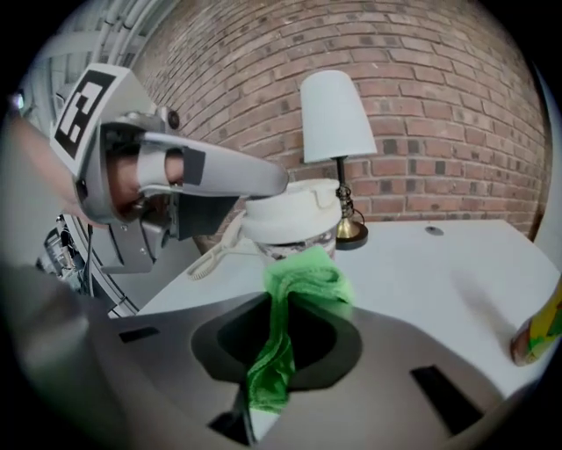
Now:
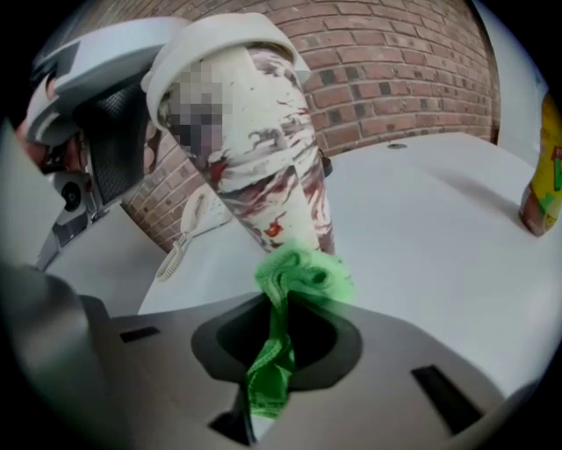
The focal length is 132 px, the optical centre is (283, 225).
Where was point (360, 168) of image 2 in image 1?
[391, 248]
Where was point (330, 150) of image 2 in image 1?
[371, 216]
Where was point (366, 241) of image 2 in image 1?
hidden
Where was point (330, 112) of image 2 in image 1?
[383, 181]
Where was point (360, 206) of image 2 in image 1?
[375, 291]
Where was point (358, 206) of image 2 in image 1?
[373, 291]
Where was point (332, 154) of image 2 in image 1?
[371, 220]
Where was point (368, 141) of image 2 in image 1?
[409, 215]
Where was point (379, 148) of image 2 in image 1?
[417, 227]
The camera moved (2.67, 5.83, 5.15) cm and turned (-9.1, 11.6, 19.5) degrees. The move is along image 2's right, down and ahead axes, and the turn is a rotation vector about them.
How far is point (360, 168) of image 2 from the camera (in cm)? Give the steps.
Same point in image 1: (391, 248)
Lens distortion: too large to triangulate
Estimated depth ~ 26.1 cm
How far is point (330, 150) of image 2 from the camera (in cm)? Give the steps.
Same point in image 1: (371, 216)
Lens distortion: too large to triangulate
Estimated depth ~ 37.8 cm
